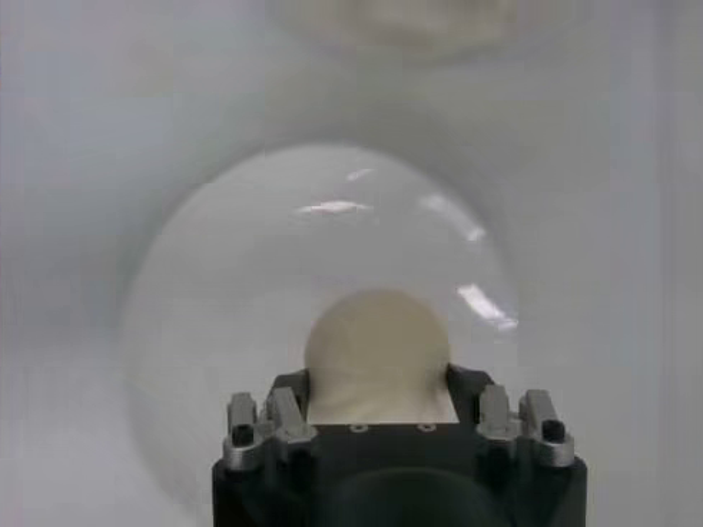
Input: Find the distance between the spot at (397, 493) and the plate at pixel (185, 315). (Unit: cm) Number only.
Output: 25.6
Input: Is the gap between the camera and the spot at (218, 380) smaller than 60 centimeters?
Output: yes
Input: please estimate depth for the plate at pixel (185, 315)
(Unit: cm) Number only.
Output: 34.6
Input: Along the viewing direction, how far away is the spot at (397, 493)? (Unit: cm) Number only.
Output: 12.9
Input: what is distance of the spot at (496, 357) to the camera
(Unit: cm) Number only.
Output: 39.6
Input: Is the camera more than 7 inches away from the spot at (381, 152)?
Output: yes
